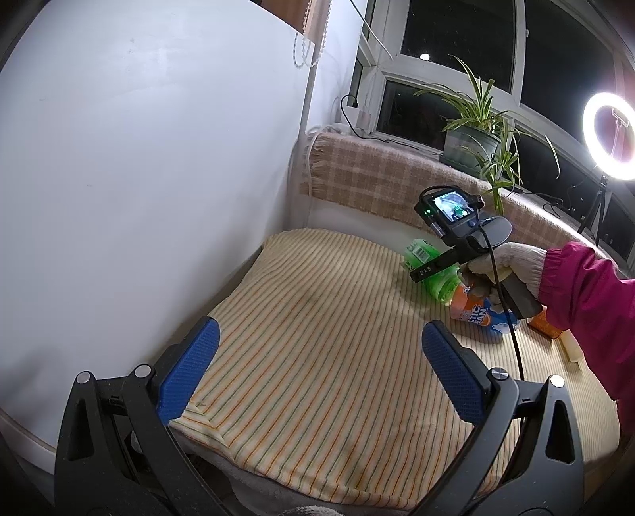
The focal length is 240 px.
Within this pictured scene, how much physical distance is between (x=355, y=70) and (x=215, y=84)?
94.2 centimetres

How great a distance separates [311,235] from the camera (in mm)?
486

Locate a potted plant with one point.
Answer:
[474, 139]

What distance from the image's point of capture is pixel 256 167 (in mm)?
359

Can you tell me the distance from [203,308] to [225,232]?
11.8 centimetres

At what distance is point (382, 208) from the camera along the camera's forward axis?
0.473 m

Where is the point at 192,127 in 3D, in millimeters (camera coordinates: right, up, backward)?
(-132, 135, -210)

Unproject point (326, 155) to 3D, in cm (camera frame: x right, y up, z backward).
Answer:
(2.0, 19.6, -45.9)

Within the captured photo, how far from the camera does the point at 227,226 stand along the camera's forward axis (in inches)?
13.38

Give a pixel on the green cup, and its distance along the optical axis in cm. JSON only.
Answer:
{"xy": [442, 285], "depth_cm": 35.0}

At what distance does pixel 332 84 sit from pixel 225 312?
551 millimetres

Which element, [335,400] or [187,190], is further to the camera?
[187,190]

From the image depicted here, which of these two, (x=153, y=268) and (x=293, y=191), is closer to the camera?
(x=153, y=268)

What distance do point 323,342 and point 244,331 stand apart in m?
0.091

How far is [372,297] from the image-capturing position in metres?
0.352

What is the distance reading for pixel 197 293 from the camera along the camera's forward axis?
1.023 feet

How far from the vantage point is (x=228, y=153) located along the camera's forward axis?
28.4 centimetres

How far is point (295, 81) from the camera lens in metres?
0.359

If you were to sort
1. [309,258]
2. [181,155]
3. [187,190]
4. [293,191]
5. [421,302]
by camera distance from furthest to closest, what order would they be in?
1. [293,191]
2. [309,258]
3. [421,302]
4. [187,190]
5. [181,155]
